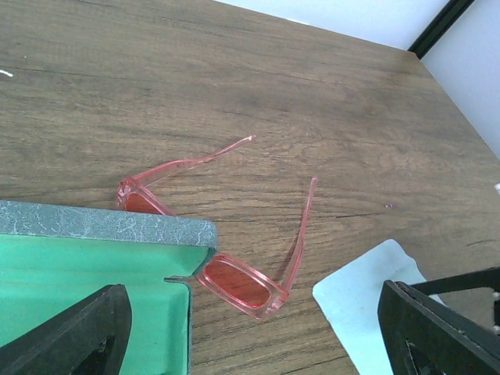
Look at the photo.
For alignment with the open grey case at (x=94, y=223), what lateral step should the arm take?
A. left 7.6 cm
B. right 7.6 cm
A

How far apart sideways are the gripper tips and the sunglasses at (x=235, y=283), and in what direction? I need it in centimetres.
left 1.5 cm

Is the open grey case at (x=94, y=223) beyond where the jaws end up after a 3 cm advance along their pointing direction?
A. No
B. Yes
B

